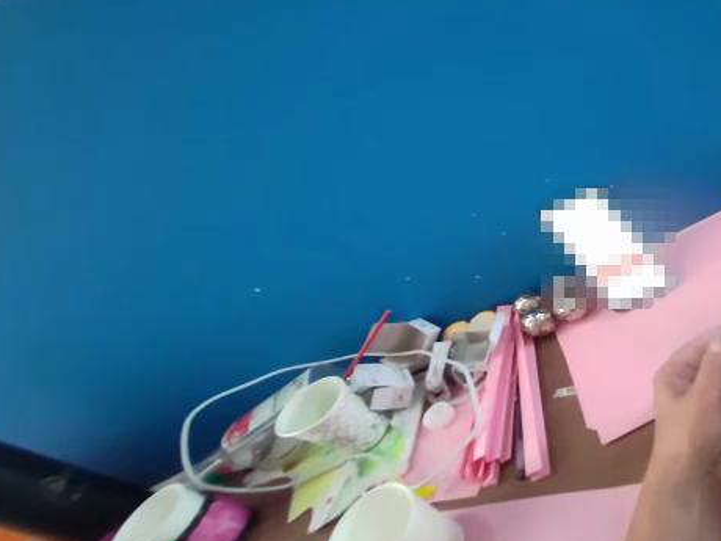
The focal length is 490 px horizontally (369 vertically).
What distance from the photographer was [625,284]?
487 mm

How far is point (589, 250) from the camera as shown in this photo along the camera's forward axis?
498 mm

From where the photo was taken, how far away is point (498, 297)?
1.998 ft

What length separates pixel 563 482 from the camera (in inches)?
16.61

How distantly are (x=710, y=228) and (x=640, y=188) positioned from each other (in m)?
0.11

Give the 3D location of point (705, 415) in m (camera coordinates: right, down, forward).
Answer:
(0.216, 0.137, 0.304)

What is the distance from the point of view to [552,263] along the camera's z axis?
1.727 ft

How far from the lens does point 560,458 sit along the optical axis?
43.8 cm

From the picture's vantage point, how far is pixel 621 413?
422mm

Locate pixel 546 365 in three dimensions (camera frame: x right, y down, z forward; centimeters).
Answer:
(18.3, 13.7, 52.9)

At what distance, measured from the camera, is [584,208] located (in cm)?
48.6

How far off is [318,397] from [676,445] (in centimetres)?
36.8

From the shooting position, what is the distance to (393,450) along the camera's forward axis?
586mm

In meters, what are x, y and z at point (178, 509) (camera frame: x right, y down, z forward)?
(-0.134, 0.268, 0.628)
